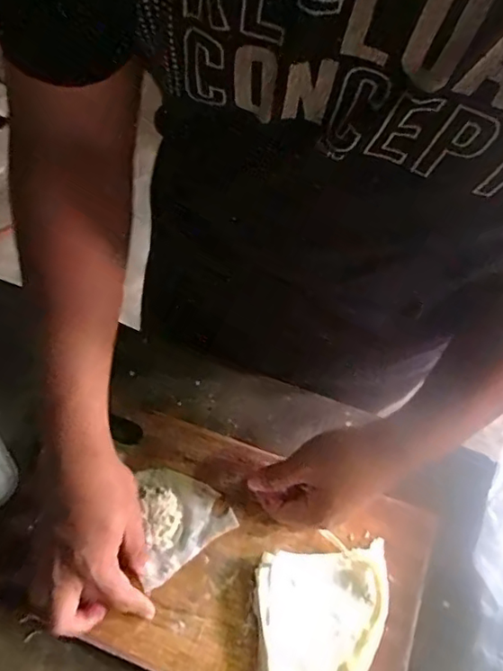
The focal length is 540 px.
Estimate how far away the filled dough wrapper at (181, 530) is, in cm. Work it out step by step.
Opposite edges: (151, 468), (151, 592)
True size ≈ 11.0 cm
Size in pixels = 592 - 468 = 124 px
Distance from the camera = focal length × true size / size in pixels = 540 × 11.0 / 124 = 47.9 cm
